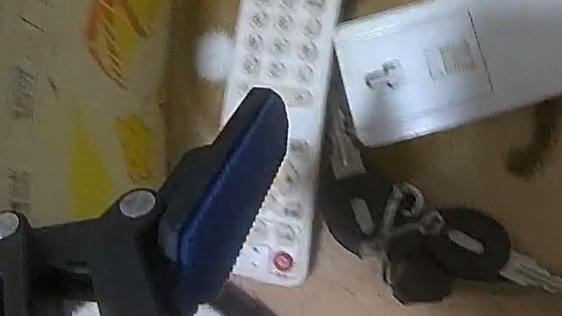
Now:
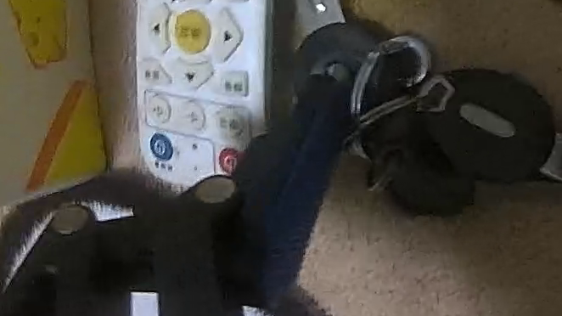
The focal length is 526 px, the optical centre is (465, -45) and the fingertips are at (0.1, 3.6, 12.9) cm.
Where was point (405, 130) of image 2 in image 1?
[412, 245]
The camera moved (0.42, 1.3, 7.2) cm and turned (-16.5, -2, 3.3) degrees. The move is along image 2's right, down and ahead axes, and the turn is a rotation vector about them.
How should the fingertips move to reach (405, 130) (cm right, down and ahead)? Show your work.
Same point in image 1: (412, 245)
Lens distortion: too large to triangulate
Depth ≈ 11.1 cm
Right of the camera ≈ -1.3 cm
Down from the camera ≈ 3.9 cm
Offset = (right, down, depth) − fingertips = (-1.3, 3.9, 11.1) − (0.1, 3.6, 12.9) = (-1.4, 0.3, -1.8) cm
Between the fingers? yes
